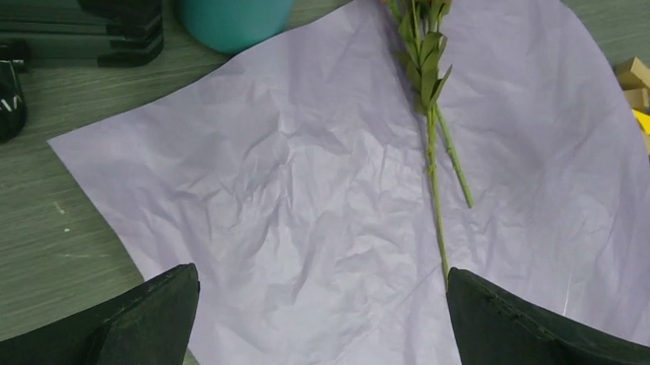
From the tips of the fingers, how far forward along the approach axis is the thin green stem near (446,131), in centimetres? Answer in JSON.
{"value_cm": 27.4}
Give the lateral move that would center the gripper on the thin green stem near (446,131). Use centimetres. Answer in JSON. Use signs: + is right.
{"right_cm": 12.8}
